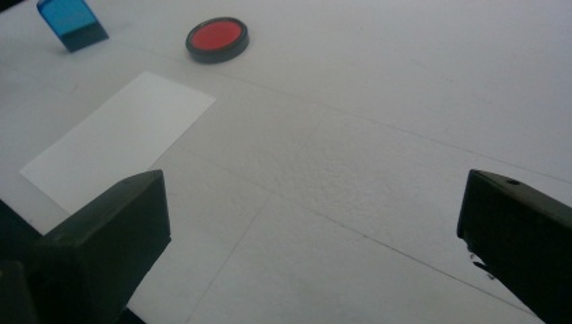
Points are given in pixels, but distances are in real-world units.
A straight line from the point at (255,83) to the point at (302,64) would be 5 cm long.
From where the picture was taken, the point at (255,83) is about 28 cm away.
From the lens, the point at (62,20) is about 33 cm away.
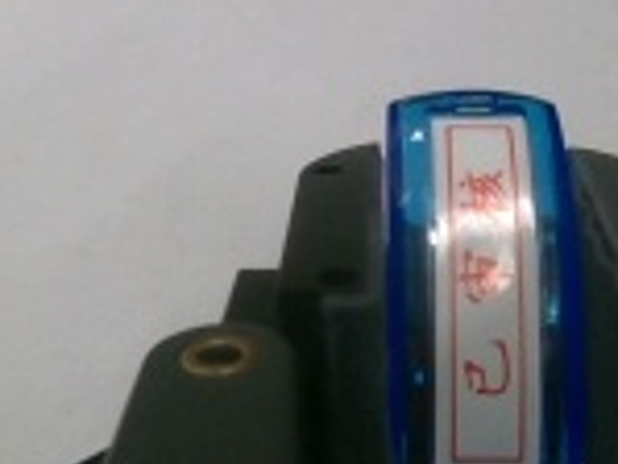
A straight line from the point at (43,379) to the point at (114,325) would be 2 cm long.
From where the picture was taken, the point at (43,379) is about 19 cm away.
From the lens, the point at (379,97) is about 23 cm away.
